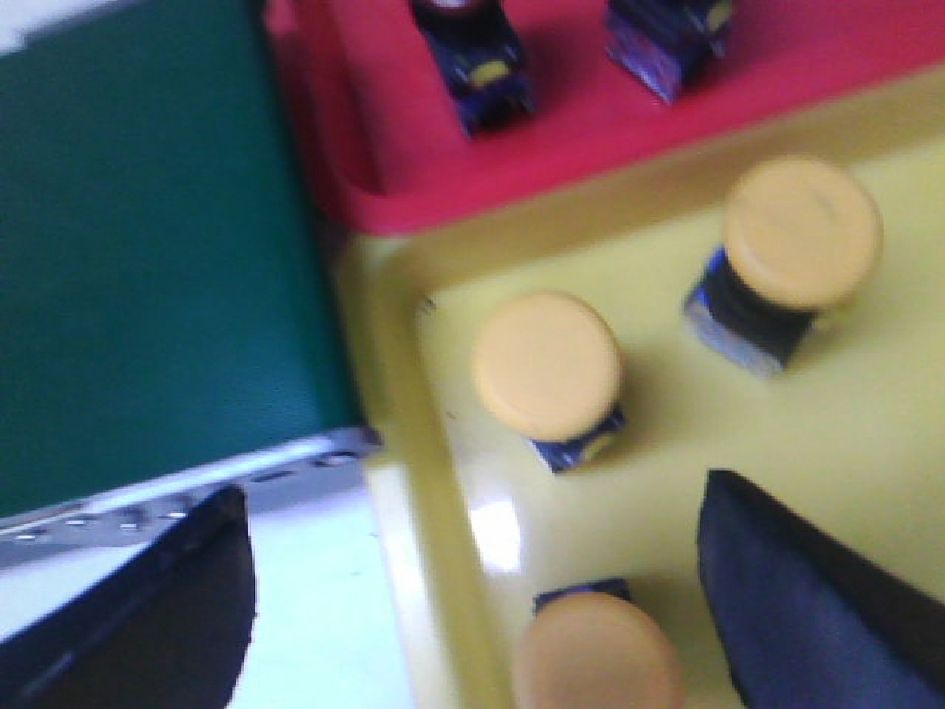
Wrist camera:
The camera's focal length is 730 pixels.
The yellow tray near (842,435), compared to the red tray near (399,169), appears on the right side in the image.
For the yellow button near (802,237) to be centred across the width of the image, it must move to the left.
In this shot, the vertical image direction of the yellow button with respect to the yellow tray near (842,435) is up.
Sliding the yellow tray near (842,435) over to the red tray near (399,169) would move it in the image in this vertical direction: up.
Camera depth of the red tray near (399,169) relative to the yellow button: farther.
